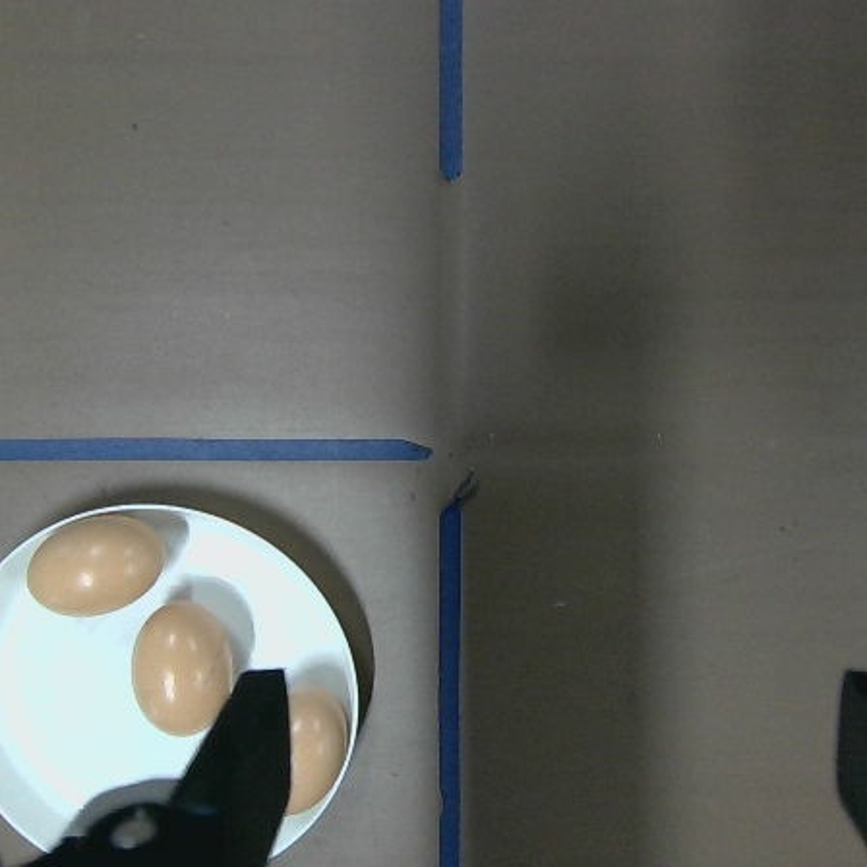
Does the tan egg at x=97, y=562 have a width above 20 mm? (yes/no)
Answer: yes
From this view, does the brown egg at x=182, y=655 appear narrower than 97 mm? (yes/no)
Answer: yes
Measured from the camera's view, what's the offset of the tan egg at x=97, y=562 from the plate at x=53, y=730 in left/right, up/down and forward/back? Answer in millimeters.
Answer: right by 40 mm; up by 87 mm; back by 45 mm
